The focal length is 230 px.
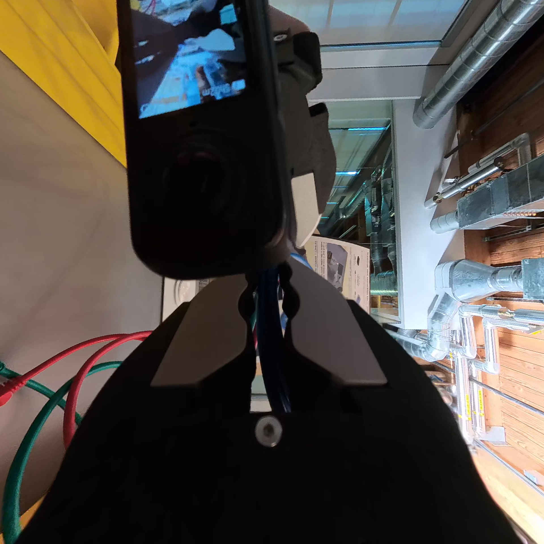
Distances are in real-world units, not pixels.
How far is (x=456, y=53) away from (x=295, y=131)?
4185 millimetres

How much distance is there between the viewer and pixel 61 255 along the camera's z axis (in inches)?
10.14

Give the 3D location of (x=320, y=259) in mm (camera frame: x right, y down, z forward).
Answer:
(115, -29, 546)

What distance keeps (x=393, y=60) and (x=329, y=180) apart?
3.884 meters

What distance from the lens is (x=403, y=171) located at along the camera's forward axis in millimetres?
2868

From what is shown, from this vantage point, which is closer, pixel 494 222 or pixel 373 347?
pixel 373 347

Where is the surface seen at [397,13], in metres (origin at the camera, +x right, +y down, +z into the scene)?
(1.302, -2.679, 2.365)

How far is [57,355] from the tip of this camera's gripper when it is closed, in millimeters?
249

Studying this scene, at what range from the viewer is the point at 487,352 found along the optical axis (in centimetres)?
231.6

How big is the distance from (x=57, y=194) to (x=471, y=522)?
0.368 metres

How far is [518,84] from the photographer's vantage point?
2.407 m

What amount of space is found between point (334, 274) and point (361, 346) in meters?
0.509

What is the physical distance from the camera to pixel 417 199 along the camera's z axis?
2832mm

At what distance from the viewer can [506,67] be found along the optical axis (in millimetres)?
2488

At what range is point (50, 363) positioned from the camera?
22.1 centimetres

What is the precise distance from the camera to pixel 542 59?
85.80 inches

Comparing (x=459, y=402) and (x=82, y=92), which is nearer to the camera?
(x=82, y=92)

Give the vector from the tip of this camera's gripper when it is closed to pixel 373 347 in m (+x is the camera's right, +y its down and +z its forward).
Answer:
(0.034, 0.031, -0.071)

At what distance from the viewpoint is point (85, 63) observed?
20.1 centimetres

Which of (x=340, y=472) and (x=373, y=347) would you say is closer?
(x=340, y=472)

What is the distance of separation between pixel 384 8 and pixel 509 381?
416.6 centimetres

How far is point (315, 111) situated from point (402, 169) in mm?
3419

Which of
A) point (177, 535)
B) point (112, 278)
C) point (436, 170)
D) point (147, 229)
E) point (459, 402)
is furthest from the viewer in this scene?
point (436, 170)

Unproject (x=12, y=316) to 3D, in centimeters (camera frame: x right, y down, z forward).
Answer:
(-24.1, 4.1, 21.2)

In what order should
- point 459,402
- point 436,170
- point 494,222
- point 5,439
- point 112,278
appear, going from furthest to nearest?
point 436,170 → point 459,402 → point 494,222 → point 112,278 → point 5,439

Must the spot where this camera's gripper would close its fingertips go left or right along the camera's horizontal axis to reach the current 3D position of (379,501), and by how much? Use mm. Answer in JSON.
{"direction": "right", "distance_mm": 20}

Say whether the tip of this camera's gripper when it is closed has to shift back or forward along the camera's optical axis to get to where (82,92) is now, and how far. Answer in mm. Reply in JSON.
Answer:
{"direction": "forward", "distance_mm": 86}
